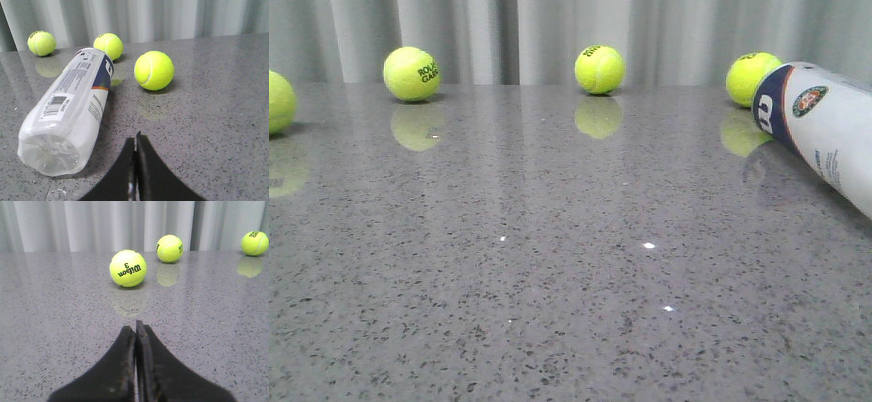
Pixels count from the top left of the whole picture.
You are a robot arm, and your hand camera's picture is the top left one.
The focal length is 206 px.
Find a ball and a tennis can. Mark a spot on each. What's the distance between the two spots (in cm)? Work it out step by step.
Ball: pixel (154, 70), depth ≈ 32.3 cm
Tennis can: pixel (74, 109), depth ≈ 20.5 cm
Difference in the image plane ≈ 10.5 cm
Depth difference = 32.3 − 20.5 = 11.8 cm
Straight-line distance = √(difference in the image plane² + depth difference²) = √(10.5² + 11.8²) = 15.8 cm
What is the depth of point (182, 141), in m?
0.247
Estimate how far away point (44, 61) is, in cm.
53.5
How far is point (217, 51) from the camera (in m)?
0.517
